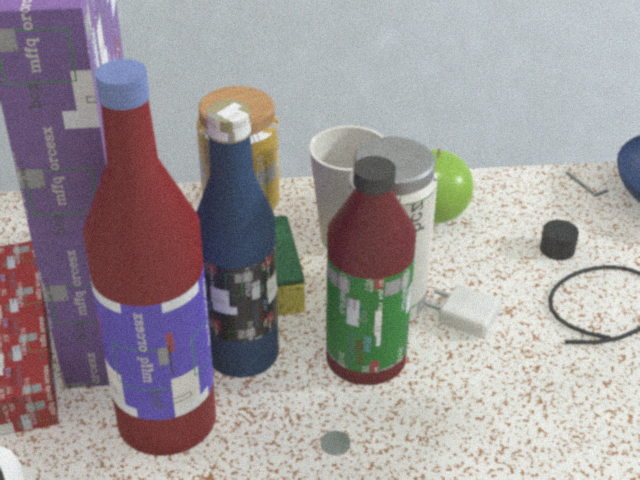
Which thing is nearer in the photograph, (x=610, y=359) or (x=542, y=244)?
(x=610, y=359)

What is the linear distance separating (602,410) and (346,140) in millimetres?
326

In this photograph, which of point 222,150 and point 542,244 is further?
point 542,244

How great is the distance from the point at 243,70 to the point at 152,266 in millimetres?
692

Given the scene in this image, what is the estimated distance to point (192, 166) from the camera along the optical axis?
137.6 centimetres

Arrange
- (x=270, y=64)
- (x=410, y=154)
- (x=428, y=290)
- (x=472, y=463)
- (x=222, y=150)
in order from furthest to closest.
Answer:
1. (x=270, y=64)
2. (x=428, y=290)
3. (x=410, y=154)
4. (x=472, y=463)
5. (x=222, y=150)

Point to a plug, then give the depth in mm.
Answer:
(467, 310), 852 mm

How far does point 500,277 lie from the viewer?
0.912 m

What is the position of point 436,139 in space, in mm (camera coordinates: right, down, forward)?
(159, -137, 1385)

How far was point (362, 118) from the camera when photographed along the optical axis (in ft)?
4.439

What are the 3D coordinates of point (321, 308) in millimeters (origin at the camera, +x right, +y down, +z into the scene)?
(1, 59, 879)

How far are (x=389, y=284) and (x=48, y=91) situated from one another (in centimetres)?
27.7

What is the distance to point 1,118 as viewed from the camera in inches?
51.28

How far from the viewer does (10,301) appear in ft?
2.712

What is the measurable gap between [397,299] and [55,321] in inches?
10.09

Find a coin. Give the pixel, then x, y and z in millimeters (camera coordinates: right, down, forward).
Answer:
(335, 443), at (12, 152, 760)

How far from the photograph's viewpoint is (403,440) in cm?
76.5

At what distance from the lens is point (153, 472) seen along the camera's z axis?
0.740 metres

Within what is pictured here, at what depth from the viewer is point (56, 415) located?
30.24 inches
